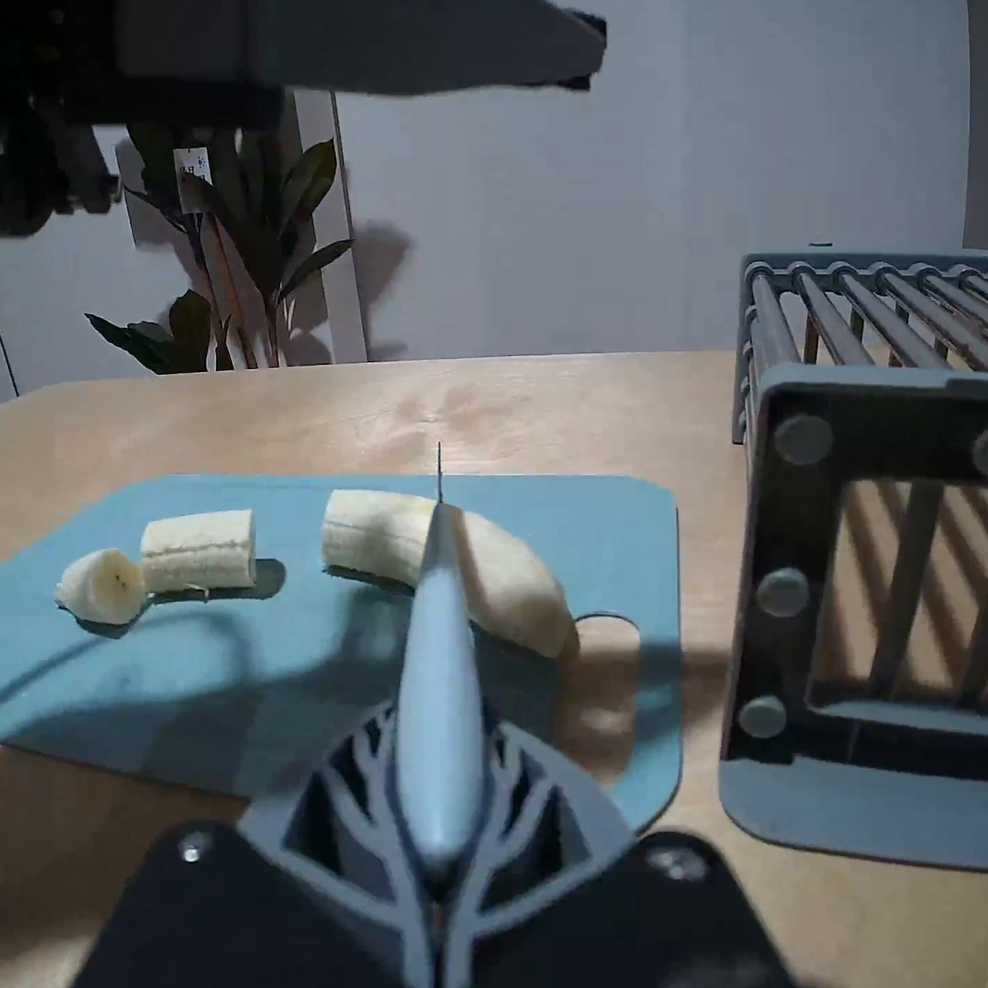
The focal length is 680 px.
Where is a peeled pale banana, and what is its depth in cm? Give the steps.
Location: (187, 552)
Opposite edges: (195, 514), (200, 589)
Span in the image = √((200 - 195)² + (589 - 514)²) = 75 px
Physical span ≈ 2.7 cm
Depth = focal length · physical span / span in the image = 680 · 2.7 / 75 = 24.5 cm
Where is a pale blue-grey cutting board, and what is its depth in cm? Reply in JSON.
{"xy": [212, 691], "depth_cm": 19.6}
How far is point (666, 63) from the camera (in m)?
1.281
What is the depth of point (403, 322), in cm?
171.0
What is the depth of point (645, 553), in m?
0.238
